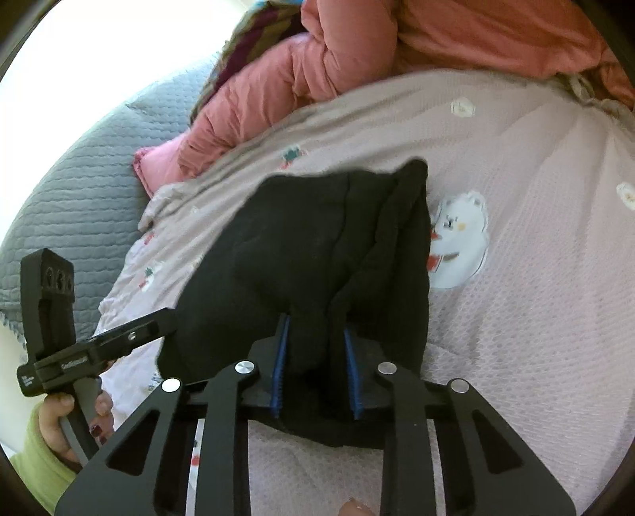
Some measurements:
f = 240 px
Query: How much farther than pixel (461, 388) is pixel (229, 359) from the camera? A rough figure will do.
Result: 0.07 metres.
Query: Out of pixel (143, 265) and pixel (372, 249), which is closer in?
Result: Pixel (372, 249).
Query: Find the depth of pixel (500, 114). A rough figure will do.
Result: 0.19 metres.
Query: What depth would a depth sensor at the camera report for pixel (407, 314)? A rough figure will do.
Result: 0.13 metres.
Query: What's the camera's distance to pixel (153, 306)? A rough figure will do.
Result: 0.37 metres.
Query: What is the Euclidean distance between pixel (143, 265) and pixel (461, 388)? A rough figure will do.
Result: 0.69 metres.
